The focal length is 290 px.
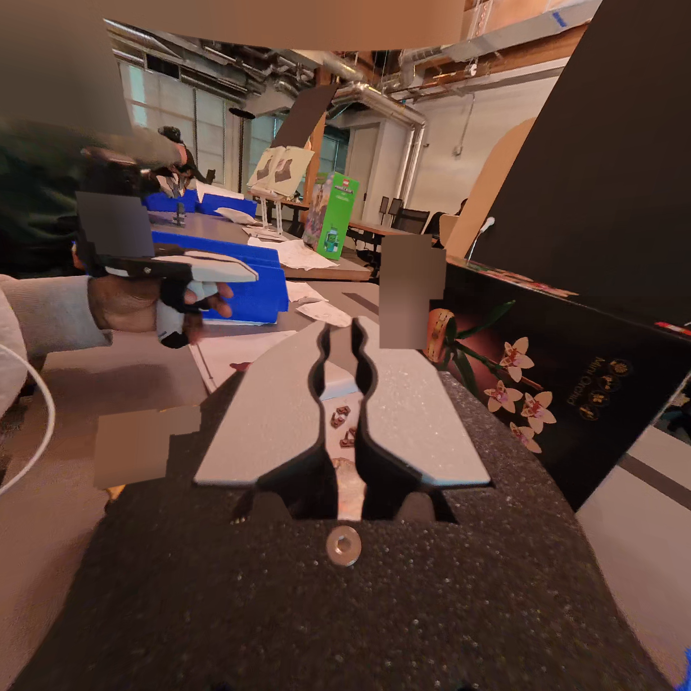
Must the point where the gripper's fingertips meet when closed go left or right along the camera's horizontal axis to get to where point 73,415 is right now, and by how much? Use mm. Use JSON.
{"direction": "left", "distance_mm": 252}

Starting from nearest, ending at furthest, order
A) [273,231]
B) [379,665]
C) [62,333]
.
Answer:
1. [379,665]
2. [62,333]
3. [273,231]

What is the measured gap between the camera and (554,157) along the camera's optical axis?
1.178ft

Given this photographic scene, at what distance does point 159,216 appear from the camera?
1.07m

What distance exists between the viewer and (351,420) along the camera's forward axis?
340 millimetres

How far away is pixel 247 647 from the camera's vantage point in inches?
1.54

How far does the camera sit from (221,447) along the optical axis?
70mm

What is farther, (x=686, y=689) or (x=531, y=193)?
(x=531, y=193)

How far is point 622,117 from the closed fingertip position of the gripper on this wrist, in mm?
421

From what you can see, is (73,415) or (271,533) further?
(73,415)

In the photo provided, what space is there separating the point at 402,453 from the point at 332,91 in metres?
1.39

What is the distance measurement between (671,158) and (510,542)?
42.7cm

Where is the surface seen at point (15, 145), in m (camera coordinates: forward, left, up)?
(0.586, 0.666, 0.404)

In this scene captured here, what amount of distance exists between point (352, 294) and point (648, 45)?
61.0 cm

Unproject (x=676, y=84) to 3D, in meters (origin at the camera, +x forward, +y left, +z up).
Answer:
(0.287, -0.328, 0.258)

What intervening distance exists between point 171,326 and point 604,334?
1.277 feet

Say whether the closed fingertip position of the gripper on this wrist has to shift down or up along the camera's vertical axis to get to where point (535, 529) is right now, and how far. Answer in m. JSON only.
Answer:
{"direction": "down", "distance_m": 0.045}

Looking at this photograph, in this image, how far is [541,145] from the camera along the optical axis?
14.68 inches

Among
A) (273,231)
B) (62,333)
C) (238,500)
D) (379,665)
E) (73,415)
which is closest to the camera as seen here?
(379,665)

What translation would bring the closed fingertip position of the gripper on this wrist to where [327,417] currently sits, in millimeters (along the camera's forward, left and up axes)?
(193, 20, -94)

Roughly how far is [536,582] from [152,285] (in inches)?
13.89

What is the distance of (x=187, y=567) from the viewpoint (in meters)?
0.05

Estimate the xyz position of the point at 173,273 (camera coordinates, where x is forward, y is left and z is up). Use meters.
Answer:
(0.269, 0.160, 0.067)

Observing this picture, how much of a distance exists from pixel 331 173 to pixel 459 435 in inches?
40.35

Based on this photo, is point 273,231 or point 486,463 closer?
point 486,463

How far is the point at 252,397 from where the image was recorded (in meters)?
0.08

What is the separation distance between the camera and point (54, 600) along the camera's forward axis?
160 mm
